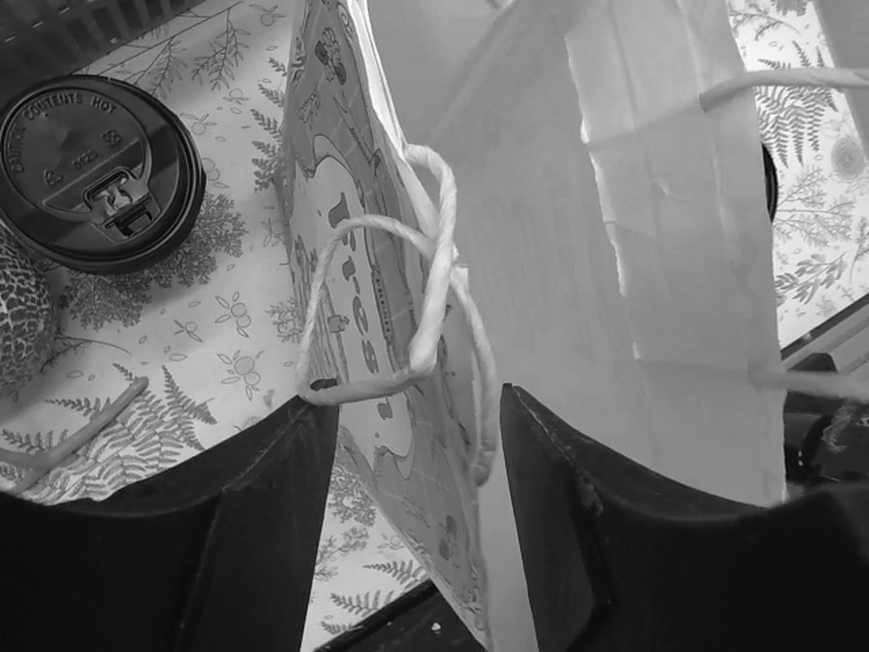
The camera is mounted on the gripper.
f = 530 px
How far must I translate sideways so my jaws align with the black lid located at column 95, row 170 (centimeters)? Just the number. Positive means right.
-14.8
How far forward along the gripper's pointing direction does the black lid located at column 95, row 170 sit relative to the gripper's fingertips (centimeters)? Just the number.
12.6
